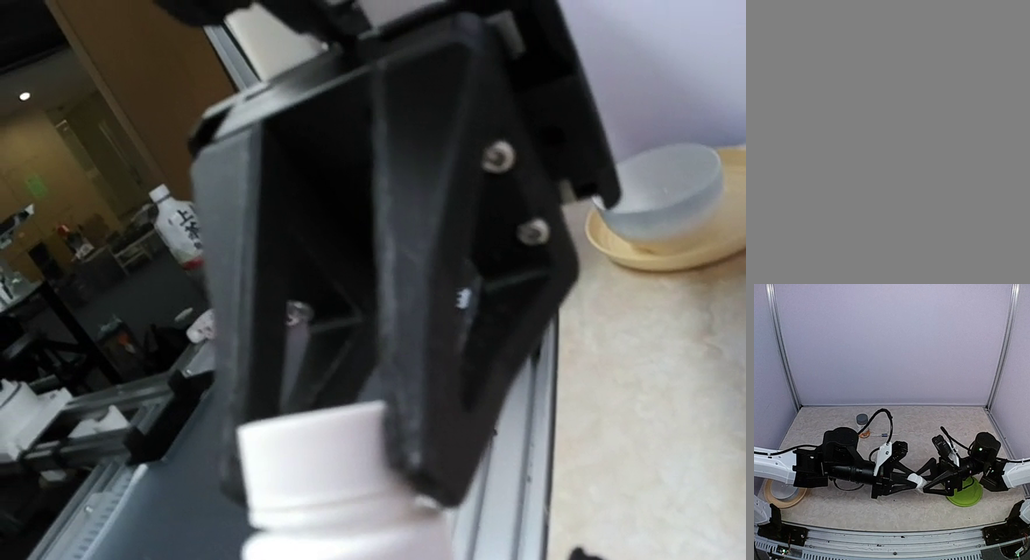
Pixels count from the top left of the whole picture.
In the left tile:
Can you tell me which is farther away, the surface at 46,94 or the surface at 451,332? the surface at 46,94
Where along the depth axis is the surface at 589,423, counting from the camera? roughly 391 mm
What's the 3D distance the surface at 459,37 to the surface at 712,496? roughly 308 mm
